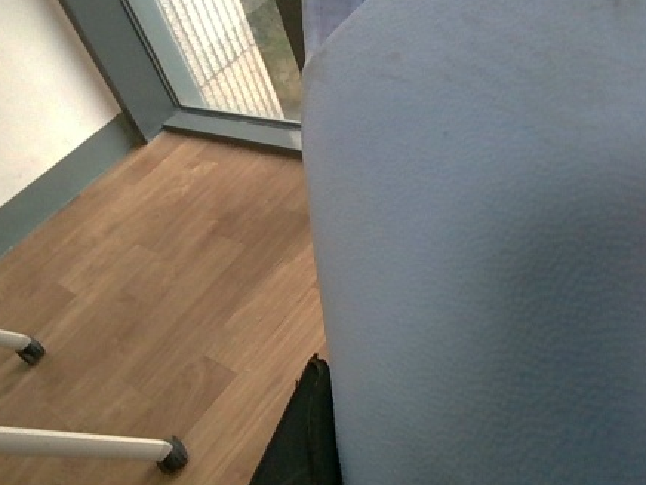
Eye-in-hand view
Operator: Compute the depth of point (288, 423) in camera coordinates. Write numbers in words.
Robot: Seven centimetres
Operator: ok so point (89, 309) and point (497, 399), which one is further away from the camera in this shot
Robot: Point (89, 309)
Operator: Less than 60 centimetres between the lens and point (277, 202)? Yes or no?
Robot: No
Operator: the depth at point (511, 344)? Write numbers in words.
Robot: Six centimetres
